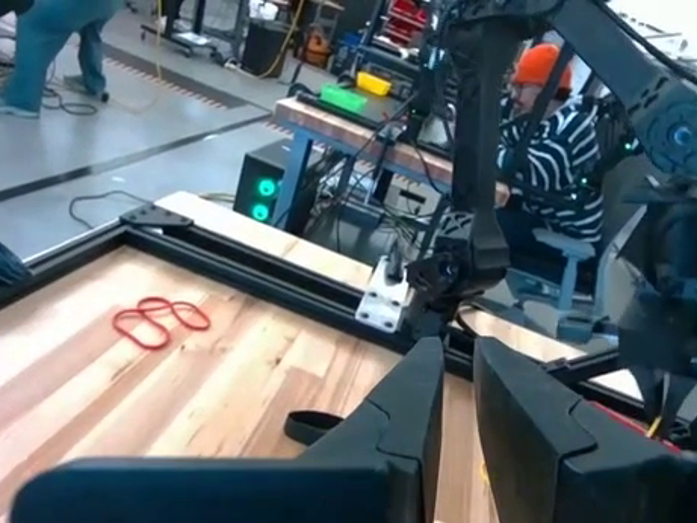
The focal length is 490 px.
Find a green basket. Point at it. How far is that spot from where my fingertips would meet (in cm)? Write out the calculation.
Where the fingertips would meet: pixel (462, 361), depth ~ 11.0 cm
Green basket: pixel (339, 97), depth ~ 170.9 cm
Forward = object depth - fingertip depth = 170.9 - 11.0 = 159.9 cm
Right of the fingertips ~ -28.2 cm
Down from the fingertips ~ -64.4 cm
Distance = sqrt(forward**2 + right**2 + down**2) = sqrt(159.9**2 + (-28.2)**2 + (-64.4)**2) = 174.7 cm
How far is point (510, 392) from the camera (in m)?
0.08
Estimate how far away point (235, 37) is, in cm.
524.3
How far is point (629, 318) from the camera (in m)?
0.40
